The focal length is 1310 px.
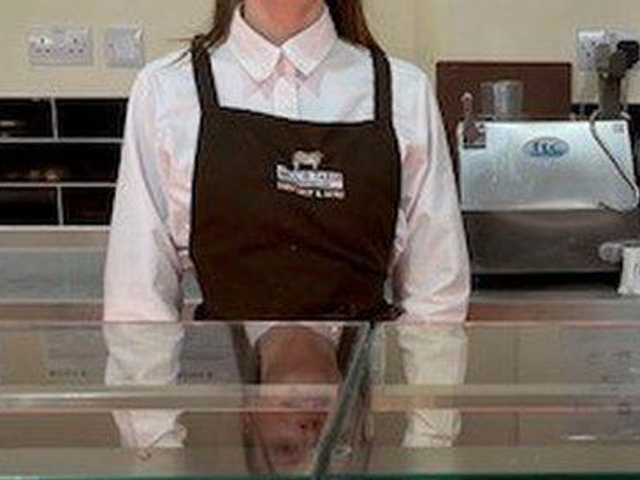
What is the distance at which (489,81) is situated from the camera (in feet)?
11.2

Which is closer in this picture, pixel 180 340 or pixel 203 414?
pixel 203 414

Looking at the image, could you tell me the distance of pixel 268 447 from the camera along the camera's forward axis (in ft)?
3.84

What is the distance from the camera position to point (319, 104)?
219 centimetres

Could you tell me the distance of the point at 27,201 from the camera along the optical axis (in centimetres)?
389

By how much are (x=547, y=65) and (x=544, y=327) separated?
2001 millimetres

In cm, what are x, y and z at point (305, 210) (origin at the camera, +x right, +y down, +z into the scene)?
(-2, -5, 217)

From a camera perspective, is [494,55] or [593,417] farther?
[494,55]

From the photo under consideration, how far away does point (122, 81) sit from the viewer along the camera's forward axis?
3.83 metres

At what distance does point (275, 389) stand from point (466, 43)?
7.52 feet

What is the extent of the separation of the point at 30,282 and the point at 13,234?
0.37 metres

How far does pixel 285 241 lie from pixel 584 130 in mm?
1257

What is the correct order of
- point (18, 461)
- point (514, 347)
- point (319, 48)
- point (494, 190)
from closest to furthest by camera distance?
point (18, 461), point (514, 347), point (319, 48), point (494, 190)

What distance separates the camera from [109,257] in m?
2.19

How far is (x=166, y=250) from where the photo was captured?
7.15 ft

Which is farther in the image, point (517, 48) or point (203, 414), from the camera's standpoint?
point (517, 48)

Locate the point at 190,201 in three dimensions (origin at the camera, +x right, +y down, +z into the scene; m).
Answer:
(-0.21, -0.06, 2.18)

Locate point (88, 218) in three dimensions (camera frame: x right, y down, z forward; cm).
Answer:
(-66, -6, 390)

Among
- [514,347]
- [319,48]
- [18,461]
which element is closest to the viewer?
[18,461]

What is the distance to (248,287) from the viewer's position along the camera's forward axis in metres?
2.21

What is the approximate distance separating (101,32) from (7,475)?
2799mm

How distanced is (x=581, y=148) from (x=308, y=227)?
122 centimetres

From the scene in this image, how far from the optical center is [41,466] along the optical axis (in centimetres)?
115
